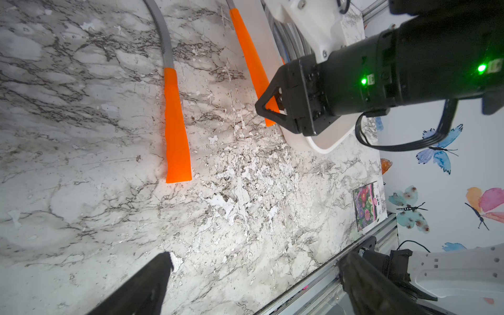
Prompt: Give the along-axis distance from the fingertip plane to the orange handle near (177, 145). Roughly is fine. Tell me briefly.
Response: 150 millimetres from the fingertips.

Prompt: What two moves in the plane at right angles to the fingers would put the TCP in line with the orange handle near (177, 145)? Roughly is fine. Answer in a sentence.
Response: Go 99 millimetres left and 2 millimetres up.

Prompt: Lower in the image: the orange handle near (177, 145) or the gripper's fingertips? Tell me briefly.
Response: The gripper's fingertips are lower in the image.

